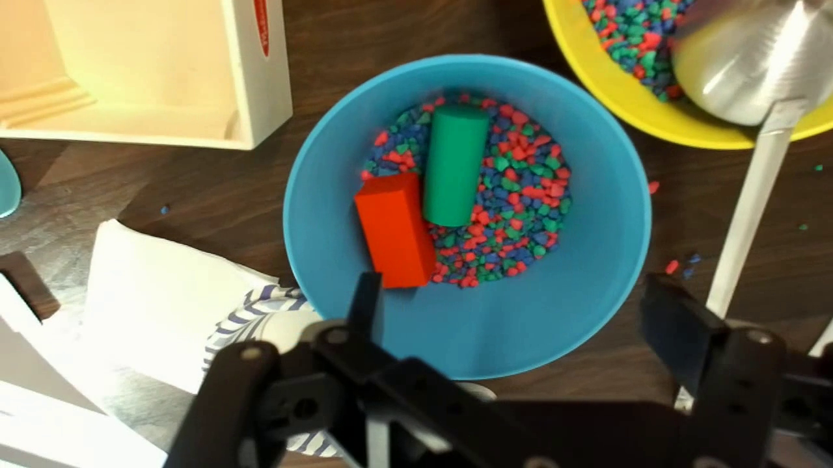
Query: How wide do my fingers need to spread to hold the cylinder? Report lengths in inches.
Result: Best guess: 1.1 inches.
Query: Any idea how wide the red block is? Report lengths in inches.
Result: That'd be about 1.5 inches.
Query: How long does the red block measure from end to end? Report lengths in inches.
Result: Somewhere around 2.6 inches.
Query: Find the depth of the red block. Report lengths in inches.
Result: 10.2 inches.
Query: If I drew a straight line from the red block at (x=398, y=236) to the blue bowl at (x=601, y=227), how long would it be? Report lengths in inches.
Result: ~4.2 inches
Query: Please tell me how long the cylinder is. Report lengths in inches.
Result: 2.5 inches end to end.
